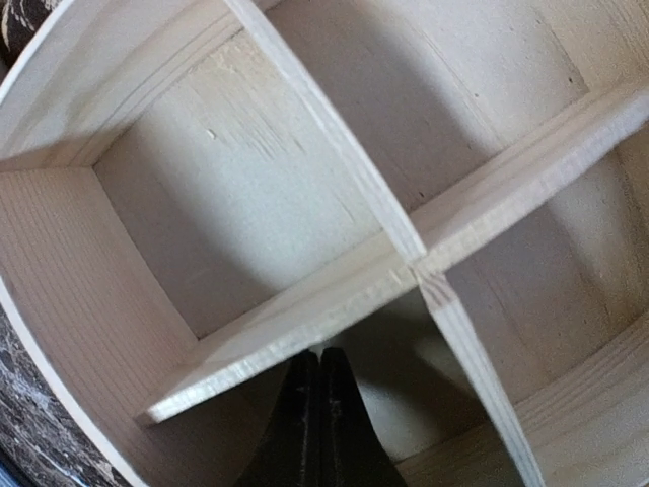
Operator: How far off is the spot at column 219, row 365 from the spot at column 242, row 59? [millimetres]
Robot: ~82 millimetres
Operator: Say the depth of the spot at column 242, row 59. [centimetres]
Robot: ~9.0 centimetres
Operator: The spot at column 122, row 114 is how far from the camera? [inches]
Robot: ~3.5 inches
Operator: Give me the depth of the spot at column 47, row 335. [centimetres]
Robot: ~6.1 centimetres
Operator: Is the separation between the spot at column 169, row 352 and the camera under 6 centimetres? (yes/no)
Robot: no
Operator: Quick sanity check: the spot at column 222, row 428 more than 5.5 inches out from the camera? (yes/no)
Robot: no
